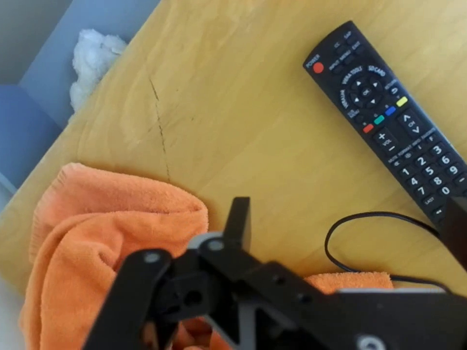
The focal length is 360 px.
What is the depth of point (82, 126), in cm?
37.3
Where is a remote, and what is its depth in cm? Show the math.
Position in the image: (345, 66)
Edges: (381, 160), (430, 120)
Size in pixels = √((430 - 381)² + (160 - 120)²) = 63 px
Real size ≈ 4.8 cm
Depth = focal length × real size / size in pixels = 360 × 4.8 / 63 = 27.4 cm
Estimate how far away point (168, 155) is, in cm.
36.2
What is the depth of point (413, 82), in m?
0.295
